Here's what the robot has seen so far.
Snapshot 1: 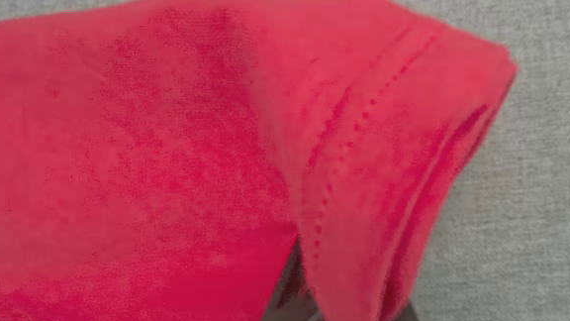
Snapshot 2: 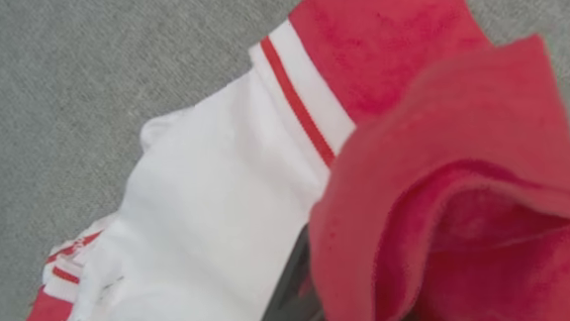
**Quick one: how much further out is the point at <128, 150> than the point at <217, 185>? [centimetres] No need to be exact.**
About 5 cm.

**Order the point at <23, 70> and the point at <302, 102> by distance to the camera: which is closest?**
The point at <302, 102> is closer to the camera.

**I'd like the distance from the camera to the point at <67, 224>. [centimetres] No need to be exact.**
Estimated at 20 cm.

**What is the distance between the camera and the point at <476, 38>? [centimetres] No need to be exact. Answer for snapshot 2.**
About 13 cm from the camera.

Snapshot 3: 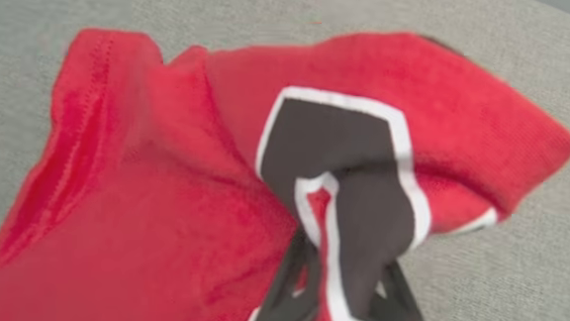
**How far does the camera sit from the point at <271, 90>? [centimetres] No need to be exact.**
It's roughly 10 cm from the lens.

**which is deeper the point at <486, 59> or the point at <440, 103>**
Probably the point at <486, 59>.

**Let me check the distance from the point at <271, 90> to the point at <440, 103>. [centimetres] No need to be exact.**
I'd say 4 cm.

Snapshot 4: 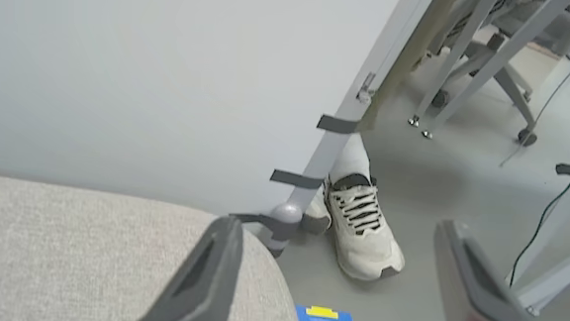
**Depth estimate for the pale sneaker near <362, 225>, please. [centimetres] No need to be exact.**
The pale sneaker near <362, 225> sits about 105 cm away.

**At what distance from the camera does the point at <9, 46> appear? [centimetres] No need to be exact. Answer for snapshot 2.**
Its depth is about 23 cm.

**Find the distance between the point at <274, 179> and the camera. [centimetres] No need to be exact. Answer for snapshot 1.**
It's about 13 cm away.

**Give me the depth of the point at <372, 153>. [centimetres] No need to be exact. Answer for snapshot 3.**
Roughly 8 cm.

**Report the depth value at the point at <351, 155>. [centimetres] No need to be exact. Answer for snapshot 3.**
It's about 8 cm away.

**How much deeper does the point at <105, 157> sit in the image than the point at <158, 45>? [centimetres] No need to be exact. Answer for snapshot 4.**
The gap is 8 cm.

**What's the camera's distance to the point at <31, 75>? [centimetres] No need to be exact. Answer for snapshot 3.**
Looks like 27 cm.

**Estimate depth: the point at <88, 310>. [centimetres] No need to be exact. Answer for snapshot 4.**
Its depth is about 31 cm.

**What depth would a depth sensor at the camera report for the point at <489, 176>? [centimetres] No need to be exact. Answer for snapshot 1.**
Its depth is about 13 cm.

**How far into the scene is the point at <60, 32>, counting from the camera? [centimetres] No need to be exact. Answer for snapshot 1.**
15 cm from the camera.

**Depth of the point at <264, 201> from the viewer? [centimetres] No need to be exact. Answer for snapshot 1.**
Roughly 14 cm from the viewpoint.

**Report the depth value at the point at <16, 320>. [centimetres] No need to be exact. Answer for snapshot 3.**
It's 15 cm away.

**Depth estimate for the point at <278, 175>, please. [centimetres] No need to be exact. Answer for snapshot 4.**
That's 60 cm.

